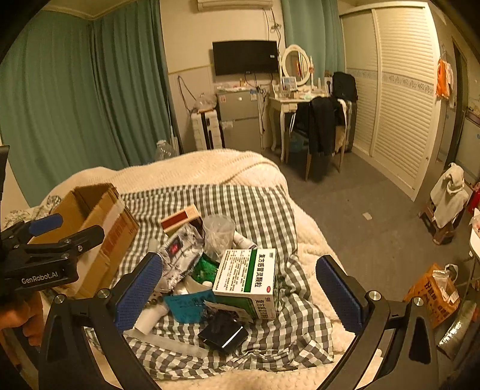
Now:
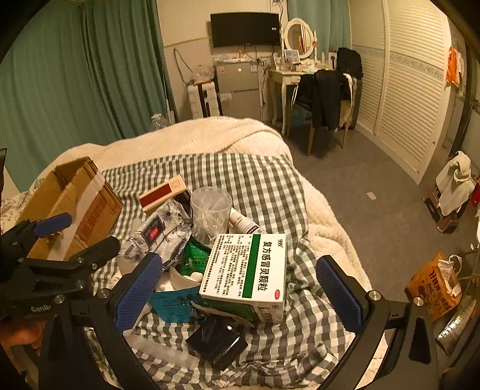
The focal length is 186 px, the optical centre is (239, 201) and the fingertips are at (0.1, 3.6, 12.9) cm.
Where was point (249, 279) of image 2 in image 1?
[249, 279]
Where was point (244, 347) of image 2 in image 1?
[245, 338]
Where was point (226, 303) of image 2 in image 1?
[232, 298]
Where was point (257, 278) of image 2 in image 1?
[254, 279]
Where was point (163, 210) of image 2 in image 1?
[181, 232]
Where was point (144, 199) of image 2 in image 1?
[164, 222]
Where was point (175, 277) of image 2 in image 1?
[190, 283]
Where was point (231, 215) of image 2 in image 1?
[235, 237]
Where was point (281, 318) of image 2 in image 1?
[275, 315]
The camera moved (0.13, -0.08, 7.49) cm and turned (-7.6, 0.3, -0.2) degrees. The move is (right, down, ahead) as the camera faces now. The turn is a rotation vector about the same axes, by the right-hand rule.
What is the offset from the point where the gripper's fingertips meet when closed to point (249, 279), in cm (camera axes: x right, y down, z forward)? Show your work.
Match in image 1: (249, 279)
Lens distortion: too large to triangulate
Estimated depth ~ 15.8 cm
Right of the camera ~ 0.9 cm
Down from the camera ~ 7.0 cm
From the fingertips = (right, down, depth) - fingertips = (0.9, 7.0, 15.8) - (0.1, 3.6, 12.9) = (0.8, 3.4, 2.9) cm
Between the fingers? no
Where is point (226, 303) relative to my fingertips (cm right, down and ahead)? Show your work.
Match in image 1: (232, 298)
Lens distortion: large, but it has little effect on this depth
With the camera's turn undone = (232, 298) rotated by (7.6, -0.3, 0.2) degrees = (231, 268)
Shift in y = 268 - 303 = -35 px
Pixels from centre = 268 - 201 = 67 px
Depth = (focal length * move down - pixels from centre * move ahead) / shift = (186 * (-0.08) - 67 * 7.49) / (-35) = (-14.88 - 501.83) / (-35) = -516.71 / (-35) = 14.8 cm
Right of the camera ~ -1.2 cm
Down from the camera ~ 9.1 cm
From the fingertips = (right, down, depth) - fingertips = (-1.2, 9.1, 14.8) - (0.1, 3.6, 12.9) = (-1.3, 5.5, 1.9) cm
Between the fingers? no
